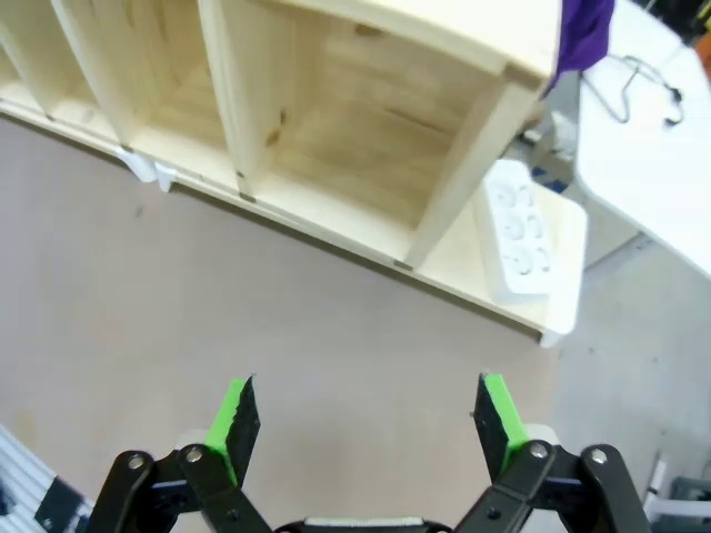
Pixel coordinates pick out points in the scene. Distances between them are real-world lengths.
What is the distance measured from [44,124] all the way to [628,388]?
80.02 inches

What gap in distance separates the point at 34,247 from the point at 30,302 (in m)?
0.08

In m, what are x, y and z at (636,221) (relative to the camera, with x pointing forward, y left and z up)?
(0.604, -0.509, 0.098)

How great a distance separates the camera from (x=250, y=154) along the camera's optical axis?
14.59 inches

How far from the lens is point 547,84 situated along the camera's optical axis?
178mm

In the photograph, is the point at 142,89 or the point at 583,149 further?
the point at 583,149

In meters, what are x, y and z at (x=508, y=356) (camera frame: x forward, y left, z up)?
(0.476, -0.191, -0.103)

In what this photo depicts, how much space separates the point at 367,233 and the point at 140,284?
28.4 cm

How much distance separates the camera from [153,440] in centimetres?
38.9

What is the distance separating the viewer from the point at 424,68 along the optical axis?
15.60 inches

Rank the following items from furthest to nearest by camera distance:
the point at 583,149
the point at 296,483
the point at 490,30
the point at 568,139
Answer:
the point at 568,139, the point at 583,149, the point at 296,483, the point at 490,30

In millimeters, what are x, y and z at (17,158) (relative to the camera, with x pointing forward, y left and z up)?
(485, 575, 198)

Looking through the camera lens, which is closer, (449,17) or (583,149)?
(449,17)

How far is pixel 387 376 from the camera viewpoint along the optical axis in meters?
0.45

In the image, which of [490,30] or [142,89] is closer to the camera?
[490,30]

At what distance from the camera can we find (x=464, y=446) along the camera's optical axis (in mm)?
431

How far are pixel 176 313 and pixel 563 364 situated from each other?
1441 millimetres

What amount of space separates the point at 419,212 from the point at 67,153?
54.2cm

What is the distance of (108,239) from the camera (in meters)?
0.46

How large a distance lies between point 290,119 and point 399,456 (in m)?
0.40

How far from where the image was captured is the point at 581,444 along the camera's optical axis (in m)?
1.30

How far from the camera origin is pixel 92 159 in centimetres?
49.9

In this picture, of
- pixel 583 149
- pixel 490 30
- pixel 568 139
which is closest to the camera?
pixel 490 30
